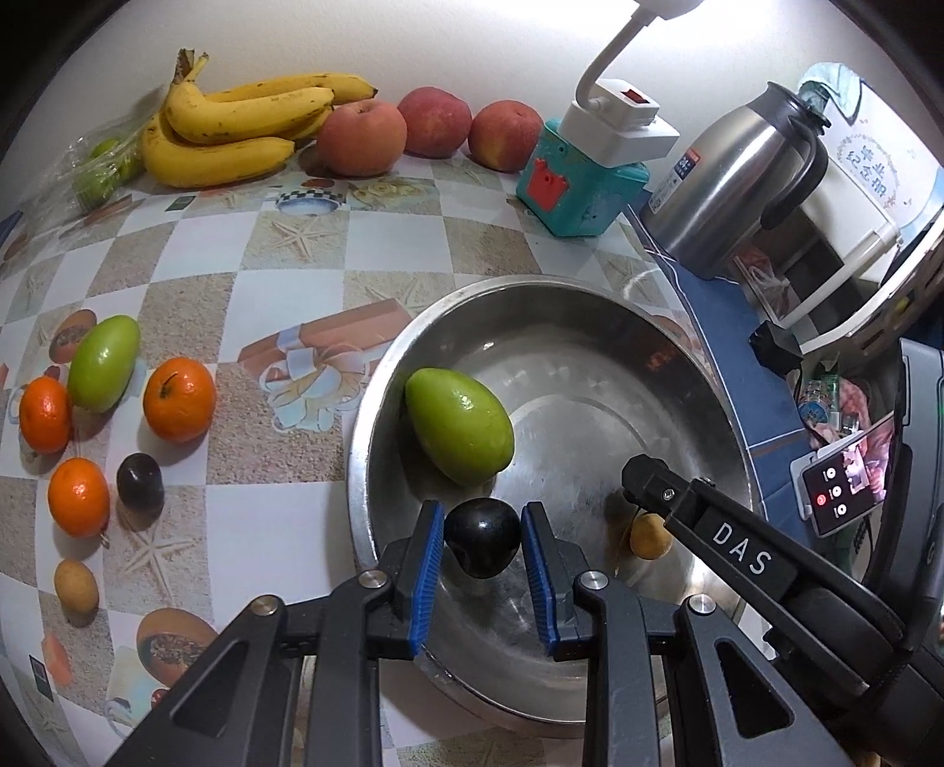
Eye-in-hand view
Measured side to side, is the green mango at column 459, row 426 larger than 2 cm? Yes.
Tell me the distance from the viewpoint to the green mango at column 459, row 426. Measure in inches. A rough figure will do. The camera sees the green mango at column 459, row 426 at a depth of 5 in.
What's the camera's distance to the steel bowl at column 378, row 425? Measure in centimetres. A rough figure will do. From the viewpoint of this photo, the steel bowl at column 378, row 425 is 13 cm away.
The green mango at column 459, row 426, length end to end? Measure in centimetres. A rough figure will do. Measured along its longest side, the green mango at column 459, row 426 is about 5 cm.
